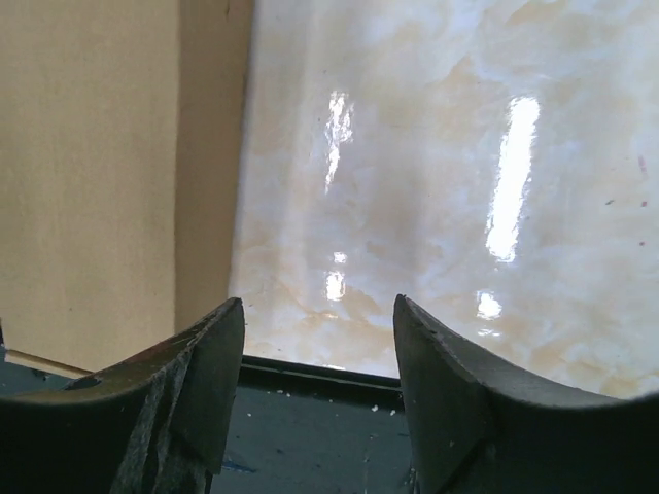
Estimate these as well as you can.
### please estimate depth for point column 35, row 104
Approximately 0.152 metres.

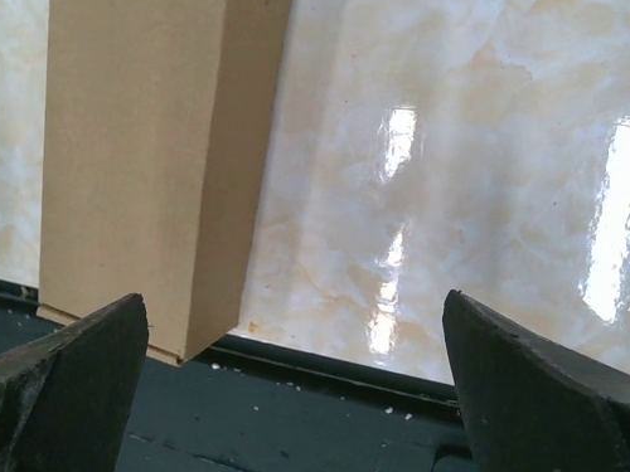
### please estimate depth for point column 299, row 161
Approximately 0.249 metres.

